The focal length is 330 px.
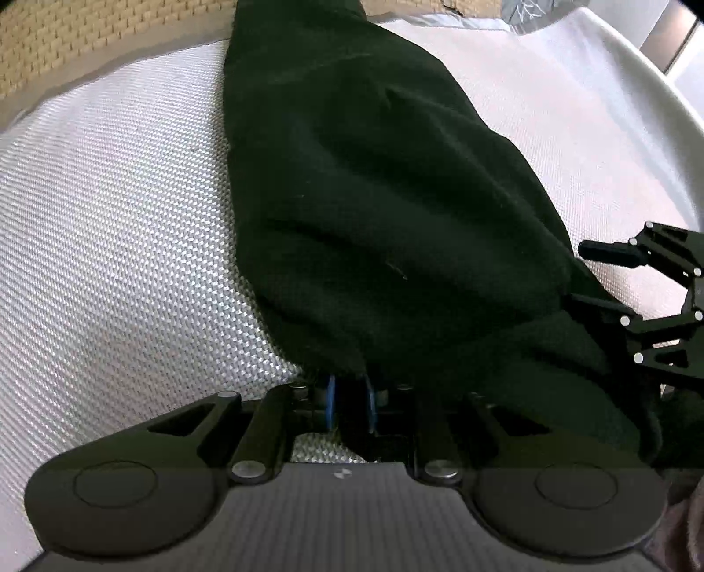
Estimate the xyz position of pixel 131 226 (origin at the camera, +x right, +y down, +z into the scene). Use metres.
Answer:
(-0.110, -0.034, 0.130)

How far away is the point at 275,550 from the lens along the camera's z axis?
3.8 centimetres

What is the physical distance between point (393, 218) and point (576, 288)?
13.1 cm

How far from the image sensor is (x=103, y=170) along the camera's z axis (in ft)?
0.438

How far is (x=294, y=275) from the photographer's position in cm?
12.7

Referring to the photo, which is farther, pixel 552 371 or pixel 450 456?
pixel 552 371

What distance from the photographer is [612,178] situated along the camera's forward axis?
266 millimetres

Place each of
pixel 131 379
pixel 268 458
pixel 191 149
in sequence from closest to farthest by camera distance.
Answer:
pixel 268 458
pixel 131 379
pixel 191 149

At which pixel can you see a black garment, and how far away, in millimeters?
[374,198], 142 millimeters

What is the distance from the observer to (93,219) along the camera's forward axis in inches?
4.94

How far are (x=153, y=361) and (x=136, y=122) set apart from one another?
0.147 meters

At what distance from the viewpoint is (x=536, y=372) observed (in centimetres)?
14.9

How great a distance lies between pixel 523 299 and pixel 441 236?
5.4 cm

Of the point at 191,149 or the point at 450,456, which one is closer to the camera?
the point at 450,456

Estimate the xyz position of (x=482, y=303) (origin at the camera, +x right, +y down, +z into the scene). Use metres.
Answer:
(0.059, 0.003, 0.144)

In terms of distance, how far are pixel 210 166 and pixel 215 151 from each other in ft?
0.036

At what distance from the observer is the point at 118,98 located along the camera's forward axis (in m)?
0.148

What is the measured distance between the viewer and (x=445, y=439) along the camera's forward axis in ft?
0.226
